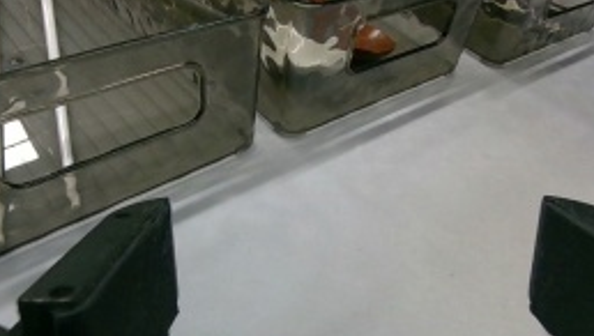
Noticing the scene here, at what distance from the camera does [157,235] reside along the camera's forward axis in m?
0.089

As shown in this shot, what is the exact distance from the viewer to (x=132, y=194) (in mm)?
224

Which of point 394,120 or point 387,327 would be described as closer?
point 387,327

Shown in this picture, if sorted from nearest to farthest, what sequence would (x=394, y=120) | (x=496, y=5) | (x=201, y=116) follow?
1. (x=201, y=116)
2. (x=394, y=120)
3. (x=496, y=5)

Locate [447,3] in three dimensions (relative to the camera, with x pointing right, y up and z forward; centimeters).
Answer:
(8.9, 9.7, 29.5)

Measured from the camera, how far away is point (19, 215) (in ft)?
0.628

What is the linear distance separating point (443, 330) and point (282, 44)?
0.146 metres

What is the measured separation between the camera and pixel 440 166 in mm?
271

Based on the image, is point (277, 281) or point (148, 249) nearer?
point (148, 249)

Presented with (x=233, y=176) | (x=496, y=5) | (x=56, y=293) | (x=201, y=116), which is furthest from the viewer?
(x=496, y=5)

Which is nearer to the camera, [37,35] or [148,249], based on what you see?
[148,249]

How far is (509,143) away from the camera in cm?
29.4

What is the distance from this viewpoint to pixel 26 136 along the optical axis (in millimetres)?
242

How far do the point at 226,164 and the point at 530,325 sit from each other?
15.7 centimetres

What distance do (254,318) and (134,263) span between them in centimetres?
12.1

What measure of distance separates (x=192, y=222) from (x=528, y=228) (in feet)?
0.537

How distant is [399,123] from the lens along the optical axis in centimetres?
29.6

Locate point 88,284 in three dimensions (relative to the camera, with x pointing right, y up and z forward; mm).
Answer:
(-28, -16, 68)

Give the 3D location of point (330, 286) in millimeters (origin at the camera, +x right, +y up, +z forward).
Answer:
(14, -50, 206)

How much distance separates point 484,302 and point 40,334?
0.188 meters

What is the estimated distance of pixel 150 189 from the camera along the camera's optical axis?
9.15 inches

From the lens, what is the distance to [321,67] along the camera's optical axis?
0.248m

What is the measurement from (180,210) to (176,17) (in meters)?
0.121
